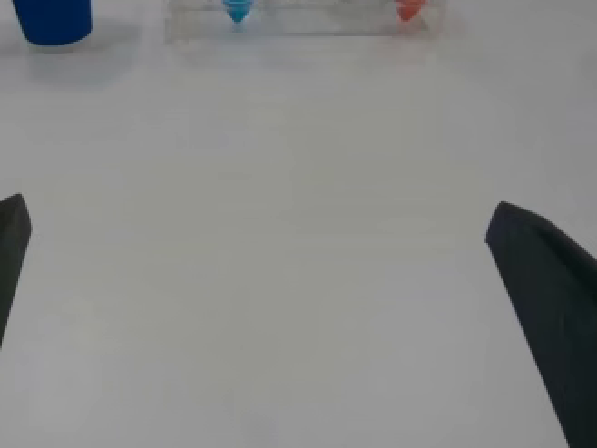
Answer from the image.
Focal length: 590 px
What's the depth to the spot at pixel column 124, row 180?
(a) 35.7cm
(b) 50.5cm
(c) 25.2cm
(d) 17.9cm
a
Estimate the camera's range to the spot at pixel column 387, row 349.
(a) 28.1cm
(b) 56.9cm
a
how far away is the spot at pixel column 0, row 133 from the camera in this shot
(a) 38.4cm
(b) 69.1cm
a
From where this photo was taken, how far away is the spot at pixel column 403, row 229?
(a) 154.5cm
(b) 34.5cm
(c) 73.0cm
b
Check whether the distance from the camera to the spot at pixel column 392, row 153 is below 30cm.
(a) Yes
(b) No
b
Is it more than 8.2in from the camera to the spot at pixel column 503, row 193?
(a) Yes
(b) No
a
